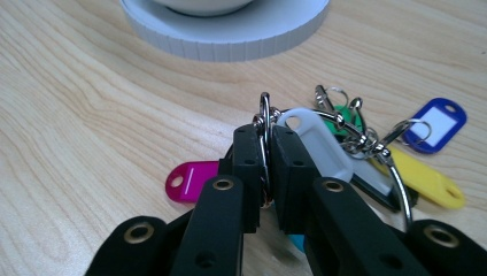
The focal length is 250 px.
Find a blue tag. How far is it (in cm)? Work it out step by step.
Pixel: (441, 113)
Opposite edges: (420, 111), (448, 139)
Span in pixels = √((448 - 420)² + (139 - 111)²) = 40 px
Physical span ≈ 2.1 cm
Distance = focal length × physical span / span in pixels = 250 × 2.1 / 40 = 13.1 cm
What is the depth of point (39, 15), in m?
0.191
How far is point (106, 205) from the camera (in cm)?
11.9
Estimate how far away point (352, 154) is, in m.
0.125
